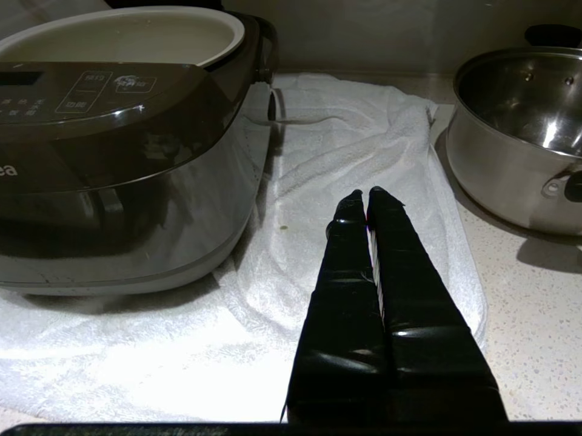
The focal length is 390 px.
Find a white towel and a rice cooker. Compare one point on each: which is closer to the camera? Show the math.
White towel: pixel (177, 355), depth: about 31.8 cm
Rice cooker: pixel (110, 150), depth: about 22.7 cm
Depths: 22.7 < 31.8
Answer: rice cooker
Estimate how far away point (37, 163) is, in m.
0.221
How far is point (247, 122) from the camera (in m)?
0.336
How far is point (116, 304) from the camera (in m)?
0.350
